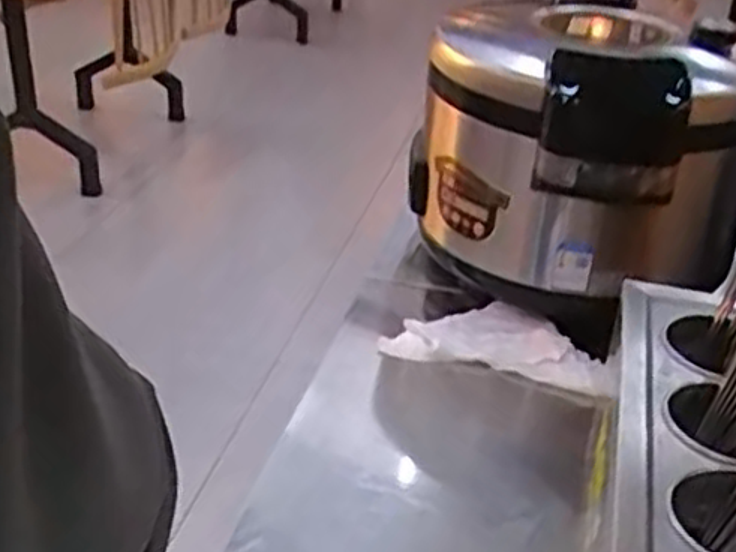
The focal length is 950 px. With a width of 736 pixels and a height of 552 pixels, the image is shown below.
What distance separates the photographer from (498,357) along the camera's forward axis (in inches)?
44.23

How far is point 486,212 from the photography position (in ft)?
3.791

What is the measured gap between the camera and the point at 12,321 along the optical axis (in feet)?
0.845

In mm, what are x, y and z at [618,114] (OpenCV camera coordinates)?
(287, -185, 1076)

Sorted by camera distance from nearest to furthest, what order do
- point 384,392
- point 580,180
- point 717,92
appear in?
point 580,180 → point 717,92 → point 384,392

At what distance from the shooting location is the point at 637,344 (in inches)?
32.14

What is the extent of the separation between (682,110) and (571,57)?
178 mm

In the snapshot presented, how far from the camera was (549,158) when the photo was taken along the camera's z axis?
3.492 ft

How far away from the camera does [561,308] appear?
1.152 m

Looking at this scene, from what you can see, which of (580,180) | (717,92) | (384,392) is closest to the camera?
(580,180)

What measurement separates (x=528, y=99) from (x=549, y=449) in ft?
1.298

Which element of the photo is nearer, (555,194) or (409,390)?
(555,194)

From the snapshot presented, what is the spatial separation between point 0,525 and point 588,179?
83.5 cm

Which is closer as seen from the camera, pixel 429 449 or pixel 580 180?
pixel 580 180

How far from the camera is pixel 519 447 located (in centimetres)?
110.9

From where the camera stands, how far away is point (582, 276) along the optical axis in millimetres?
1121

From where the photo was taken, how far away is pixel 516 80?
3.462ft

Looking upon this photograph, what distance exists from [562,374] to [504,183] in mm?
238

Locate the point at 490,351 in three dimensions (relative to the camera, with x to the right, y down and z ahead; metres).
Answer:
(0.148, 0.091, 1.126)

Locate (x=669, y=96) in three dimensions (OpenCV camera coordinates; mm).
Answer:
(328, -195, 1020)

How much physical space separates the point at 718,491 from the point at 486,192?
56.5 centimetres

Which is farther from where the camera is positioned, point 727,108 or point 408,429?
point 408,429

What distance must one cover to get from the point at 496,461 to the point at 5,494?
3.022 feet
